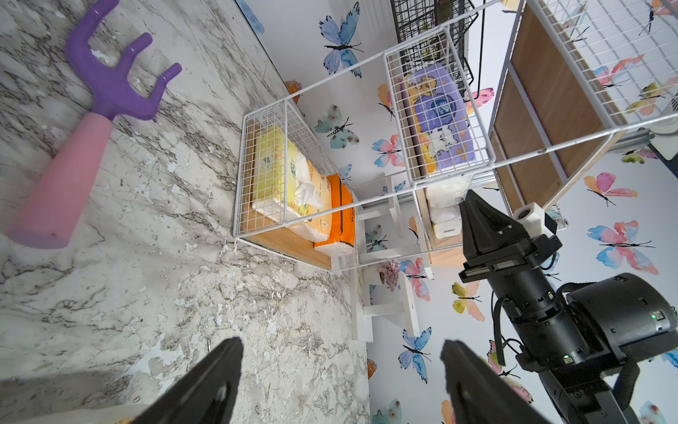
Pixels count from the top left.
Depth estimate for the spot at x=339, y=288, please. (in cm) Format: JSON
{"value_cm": 61.7}
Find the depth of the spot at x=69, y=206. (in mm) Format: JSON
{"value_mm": 161}
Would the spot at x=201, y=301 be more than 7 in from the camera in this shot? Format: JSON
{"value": true}
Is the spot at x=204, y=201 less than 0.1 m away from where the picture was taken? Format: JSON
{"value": false}
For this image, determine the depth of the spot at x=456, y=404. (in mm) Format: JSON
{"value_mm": 82}
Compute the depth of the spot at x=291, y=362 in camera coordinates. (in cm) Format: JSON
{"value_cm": 38.0}
